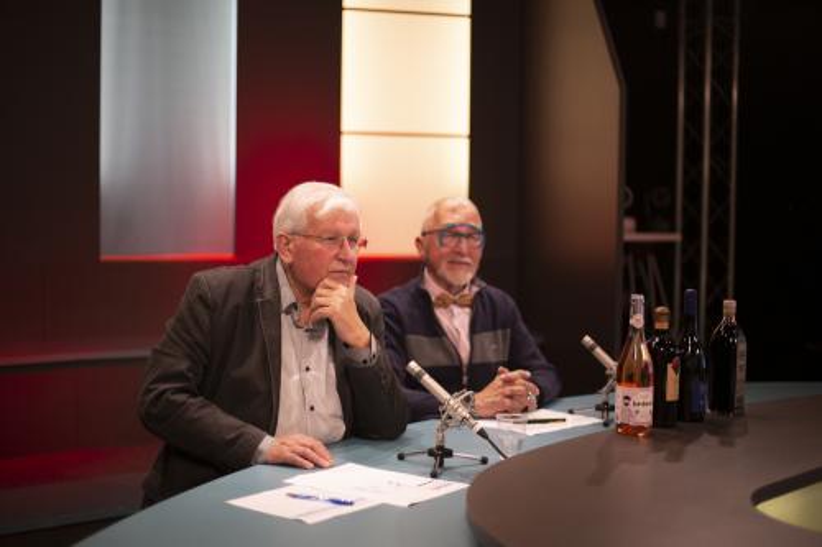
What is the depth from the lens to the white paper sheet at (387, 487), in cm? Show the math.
Edge pixels: (286, 481), (466, 486)
True size parallel to the image plane ≈ 34.2 cm
Size in the image = √((466 − 286)² + (486 − 481)²) = 180 px
Focal length ≈ 1000 px
Depth = focal length × true size ÷ size in the image = 1000 × 34.2 ÷ 180 = 190.0 cm
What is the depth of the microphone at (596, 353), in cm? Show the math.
Edge pixels: (582, 337), (616, 370)
True size parallel to the image plane ≈ 12.2 cm
Size in the image = √((616 − 582)² + (370 − 337)²) = 47 px
Depth = focal length × true size ÷ size in the image = 1000 × 12.2 ÷ 47 = 259.6 cm
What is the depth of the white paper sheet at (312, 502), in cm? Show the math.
Edge pixels: (228, 502), (377, 504)
True size parallel to the image plane ≈ 25.9 cm
Size in the image = √((377 − 228)² + (504 − 502)²) = 149 px
Depth = focal length × true size ÷ size in the image = 1000 × 25.9 ÷ 149 = 173.8 cm
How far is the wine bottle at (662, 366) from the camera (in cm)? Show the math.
Edge pixels: (661, 306), (668, 426)
True size parallel to the image plane ≈ 27.8 cm
Size in the image = √((668 − 661)² + (426 − 306)²) = 120 px
Depth = focal length × true size ÷ size in the image = 1000 × 27.8 ÷ 120 = 231.7 cm
